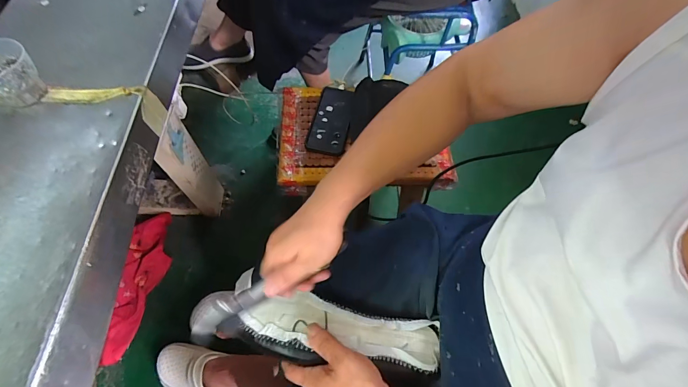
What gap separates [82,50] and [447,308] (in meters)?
0.56

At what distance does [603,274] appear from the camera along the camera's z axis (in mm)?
225

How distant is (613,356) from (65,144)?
1.716 ft

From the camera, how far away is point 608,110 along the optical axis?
227 millimetres

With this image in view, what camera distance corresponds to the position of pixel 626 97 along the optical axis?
0.21 m

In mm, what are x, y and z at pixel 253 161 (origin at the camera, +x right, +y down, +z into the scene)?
(-340, -122, 1215)

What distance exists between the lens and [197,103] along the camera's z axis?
116.3 cm

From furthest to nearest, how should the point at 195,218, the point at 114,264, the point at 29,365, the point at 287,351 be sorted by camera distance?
the point at 195,218 → the point at 287,351 → the point at 114,264 → the point at 29,365

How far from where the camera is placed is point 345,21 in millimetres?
886

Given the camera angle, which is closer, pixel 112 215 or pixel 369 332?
pixel 112 215

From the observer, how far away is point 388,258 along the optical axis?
470 mm

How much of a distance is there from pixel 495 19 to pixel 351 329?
6.836 feet

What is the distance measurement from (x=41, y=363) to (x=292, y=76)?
4.164 feet

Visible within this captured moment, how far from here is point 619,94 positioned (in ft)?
0.71

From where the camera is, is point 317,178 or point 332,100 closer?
point 317,178

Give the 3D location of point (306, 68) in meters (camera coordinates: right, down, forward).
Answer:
(-0.118, -0.394, 1.015)

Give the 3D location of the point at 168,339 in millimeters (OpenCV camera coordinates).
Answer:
(-506, 421, 928)

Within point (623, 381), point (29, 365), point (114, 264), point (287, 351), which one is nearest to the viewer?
point (623, 381)

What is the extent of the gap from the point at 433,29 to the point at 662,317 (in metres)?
1.16

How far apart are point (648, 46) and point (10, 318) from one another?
52.7 centimetres

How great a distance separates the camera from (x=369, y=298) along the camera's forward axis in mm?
451

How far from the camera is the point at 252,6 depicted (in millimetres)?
854

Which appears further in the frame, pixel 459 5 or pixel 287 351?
pixel 459 5
